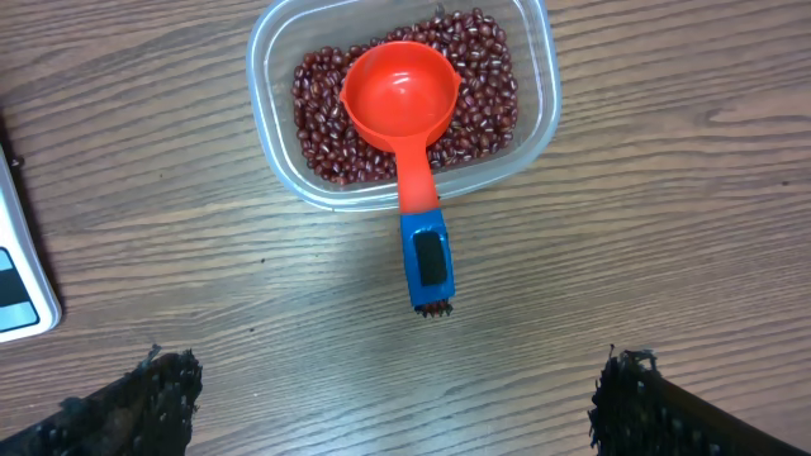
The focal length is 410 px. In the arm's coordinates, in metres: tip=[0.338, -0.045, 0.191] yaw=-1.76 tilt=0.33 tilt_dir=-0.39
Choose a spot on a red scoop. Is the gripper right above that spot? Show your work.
Red scoop: at (402, 95)
Where the gripper would land: (384, 246)
Error right in the picture ≈ 0.010 m
Error up in the picture ≈ 0.098 m
Picture right, in the arm's axes = (cos(yaw), sin(yaw)) = (cos(-1.76), sin(-1.76)) = (-0.188, -0.982)
Picture up, in the arm's axes = (-sin(yaw), cos(yaw)) = (0.982, -0.188)
Move = error right × picture right + error up × picture up = 0.010 × (-0.188, -0.982) + 0.098 × (0.982, -0.188) = (0.094, -0.028) m
New position = tip + move = (0.338, -0.045) + (0.094, -0.028) = (0.432, -0.073) m
Length of the move = √(0.094² + (-0.028)²) = 0.098 m
Lined up (within 0.02 m)? 0.098 ≥ 0.02, so no
